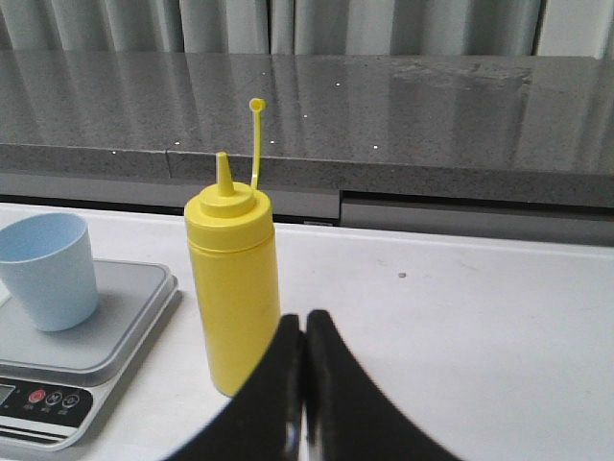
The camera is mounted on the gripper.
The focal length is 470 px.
Estimate how far the point at column 446, row 176 lies from the point at column 602, row 337 in the physical scene. 8.7 inches
Does the point at column 35, row 368 appear deeper in the image than the point at column 446, row 176? Answer yes or no. no
Need depth of the point at column 116, row 274 from the camera. 18.7 inches
So how far away from us is the point at column 482, row 253 in this picture? 21.8 inches
I'm trying to figure out if the point at column 411, row 67 or the point at column 49, row 228 is closer to the camera. Which? the point at column 49, row 228
How far are the point at column 116, row 274 and the point at column 482, row 253 from each other? 15.9 inches
How far is the point at column 602, row 337 from me, looking through this camera? 17.1 inches
